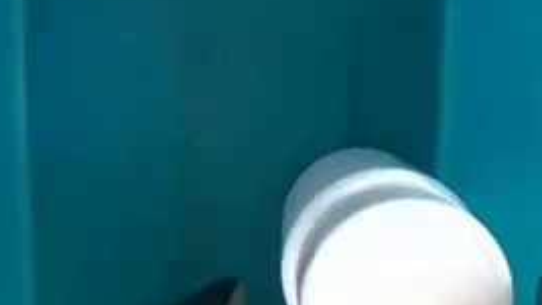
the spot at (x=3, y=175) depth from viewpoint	166 mm
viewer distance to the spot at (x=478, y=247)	98 mm
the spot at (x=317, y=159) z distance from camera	171 mm
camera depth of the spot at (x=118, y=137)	175 mm
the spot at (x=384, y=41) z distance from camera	168 mm
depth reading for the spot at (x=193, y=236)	176 mm
